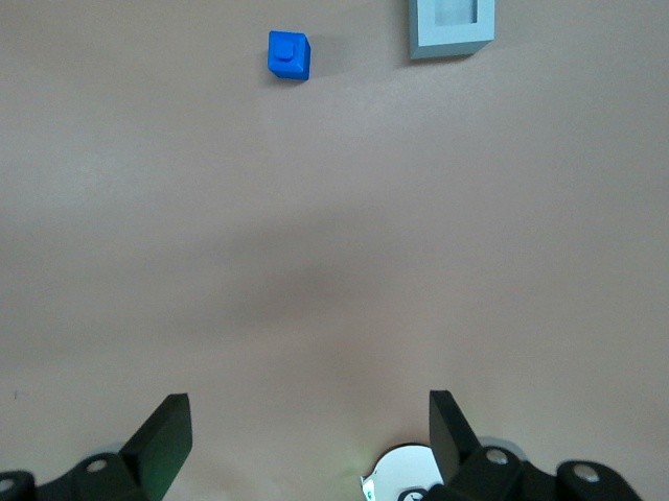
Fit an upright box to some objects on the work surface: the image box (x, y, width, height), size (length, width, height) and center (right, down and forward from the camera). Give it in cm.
- blue cube: [268, 30, 42, 50]; [5.5, 5.5, 6.4]; [-6.3, -27.5, 57.1] cm

